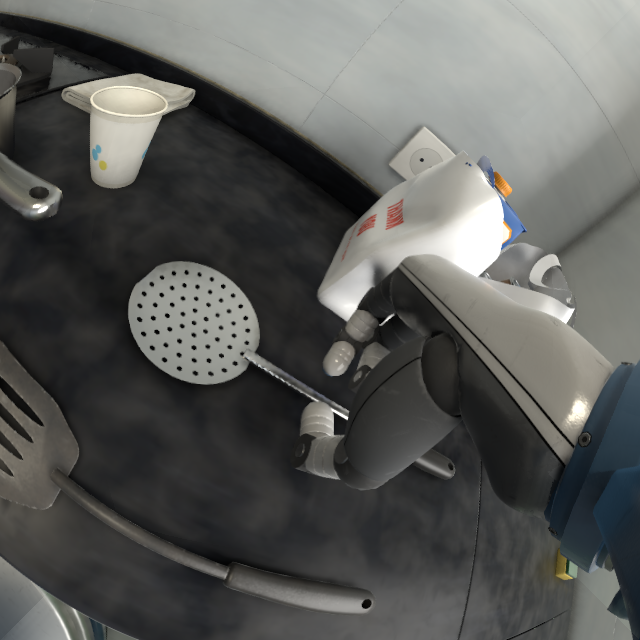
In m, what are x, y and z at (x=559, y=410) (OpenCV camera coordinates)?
(0.060, 0.023, 0.055)

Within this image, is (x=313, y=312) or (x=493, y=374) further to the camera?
(x=313, y=312)

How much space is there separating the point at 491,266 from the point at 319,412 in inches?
13.95

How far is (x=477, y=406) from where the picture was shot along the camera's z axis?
0.255ft

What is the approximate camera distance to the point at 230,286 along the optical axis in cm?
24.4

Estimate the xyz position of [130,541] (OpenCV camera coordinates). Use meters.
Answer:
(-0.109, 0.128, 0.113)

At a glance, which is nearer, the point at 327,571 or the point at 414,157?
the point at 327,571

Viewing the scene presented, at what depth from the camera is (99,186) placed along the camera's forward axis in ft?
0.70

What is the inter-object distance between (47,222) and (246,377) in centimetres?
22.3

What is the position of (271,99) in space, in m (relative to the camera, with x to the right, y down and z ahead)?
(-0.076, -0.346, 0.374)

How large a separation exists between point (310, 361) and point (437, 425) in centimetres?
17.0

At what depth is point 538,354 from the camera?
0.07m

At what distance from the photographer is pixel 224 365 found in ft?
0.67

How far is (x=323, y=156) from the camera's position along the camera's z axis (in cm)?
40.7

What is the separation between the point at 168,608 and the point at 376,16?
62.5 centimetres

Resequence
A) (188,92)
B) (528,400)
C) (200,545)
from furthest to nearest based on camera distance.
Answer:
(188,92), (200,545), (528,400)

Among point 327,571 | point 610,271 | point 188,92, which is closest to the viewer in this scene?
point 327,571

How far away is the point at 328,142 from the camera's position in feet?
1.33

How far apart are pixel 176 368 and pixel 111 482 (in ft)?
0.28

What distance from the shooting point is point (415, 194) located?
0.28 metres

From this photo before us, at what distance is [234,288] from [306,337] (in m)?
0.08

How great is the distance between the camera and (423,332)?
12.4 centimetres

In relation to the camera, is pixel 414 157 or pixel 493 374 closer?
pixel 493 374
